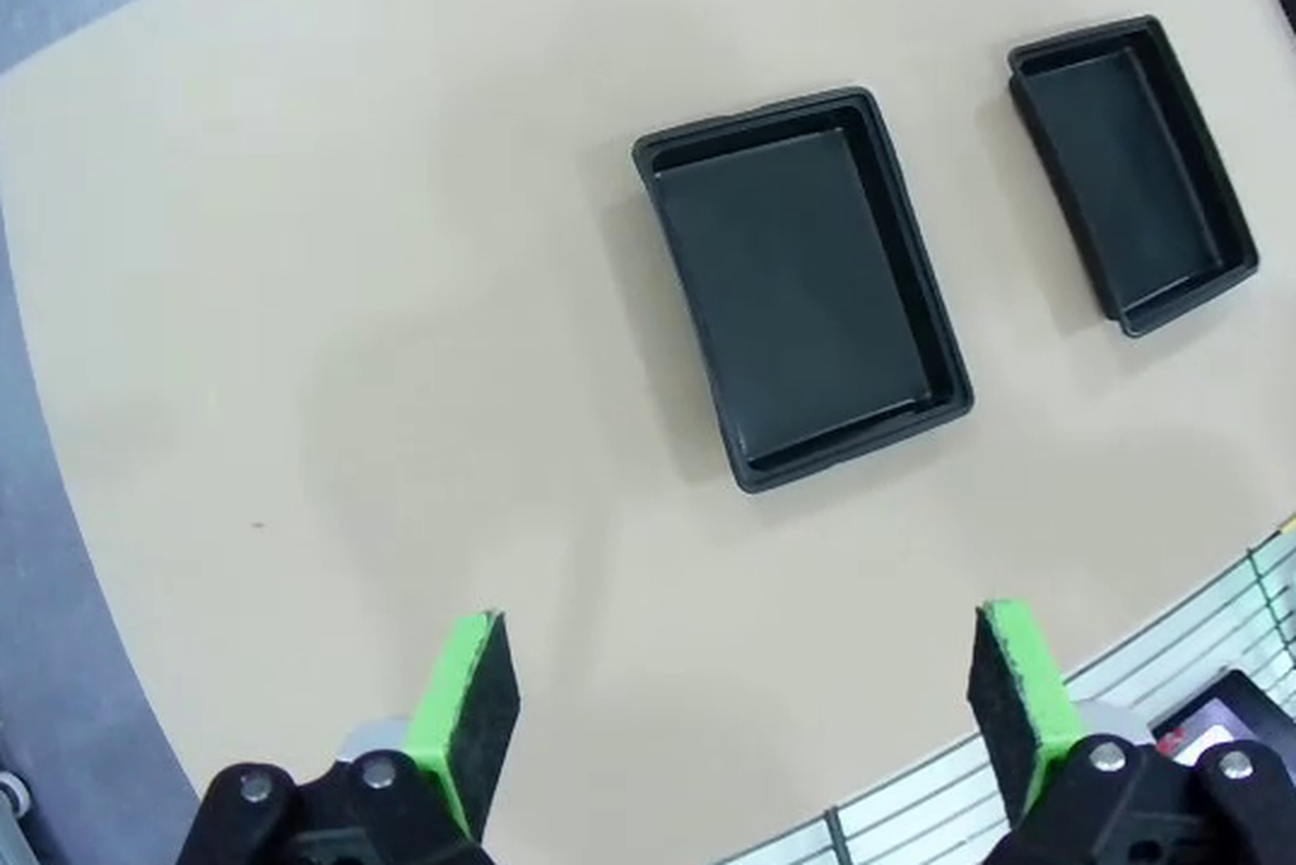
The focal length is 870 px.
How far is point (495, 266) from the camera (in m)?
0.44
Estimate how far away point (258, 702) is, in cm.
39.4
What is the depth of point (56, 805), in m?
1.03
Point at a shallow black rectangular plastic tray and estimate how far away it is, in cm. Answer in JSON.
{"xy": [781, 201], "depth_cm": 47.5}
